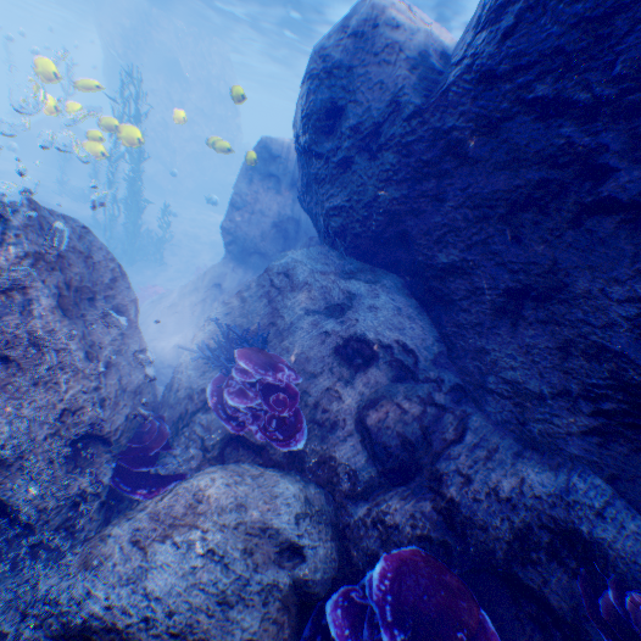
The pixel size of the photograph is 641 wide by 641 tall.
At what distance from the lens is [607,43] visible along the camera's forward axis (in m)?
3.17

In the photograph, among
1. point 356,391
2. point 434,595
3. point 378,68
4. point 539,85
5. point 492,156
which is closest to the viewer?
point 434,595

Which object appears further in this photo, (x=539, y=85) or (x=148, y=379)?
(x=148, y=379)

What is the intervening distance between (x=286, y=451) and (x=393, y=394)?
1.47 meters

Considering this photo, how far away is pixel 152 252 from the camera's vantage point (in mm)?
21810

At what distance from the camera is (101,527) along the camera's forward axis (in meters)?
3.96

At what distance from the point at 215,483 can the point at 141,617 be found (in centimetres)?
102

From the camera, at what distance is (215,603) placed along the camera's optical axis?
2.73 meters

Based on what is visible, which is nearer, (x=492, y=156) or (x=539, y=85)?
(x=539, y=85)

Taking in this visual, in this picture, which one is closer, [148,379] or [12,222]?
[12,222]

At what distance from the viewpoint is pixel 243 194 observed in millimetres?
11168

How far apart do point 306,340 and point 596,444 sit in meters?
3.45

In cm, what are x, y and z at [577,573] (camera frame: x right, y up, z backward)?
(213, -209, -310)

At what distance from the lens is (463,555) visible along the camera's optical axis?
359 cm

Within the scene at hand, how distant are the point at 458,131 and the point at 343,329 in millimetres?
2800

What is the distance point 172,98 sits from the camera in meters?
30.5

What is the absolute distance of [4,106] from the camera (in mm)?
75577

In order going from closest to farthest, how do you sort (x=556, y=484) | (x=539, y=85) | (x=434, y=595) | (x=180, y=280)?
(x=434, y=595), (x=556, y=484), (x=539, y=85), (x=180, y=280)

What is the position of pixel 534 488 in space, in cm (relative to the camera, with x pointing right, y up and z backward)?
(192, -150, -339)

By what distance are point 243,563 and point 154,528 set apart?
742 millimetres

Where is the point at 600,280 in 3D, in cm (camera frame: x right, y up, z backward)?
(252, 35, -339)

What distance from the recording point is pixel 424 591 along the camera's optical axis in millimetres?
2888

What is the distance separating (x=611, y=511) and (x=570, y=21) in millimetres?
4138
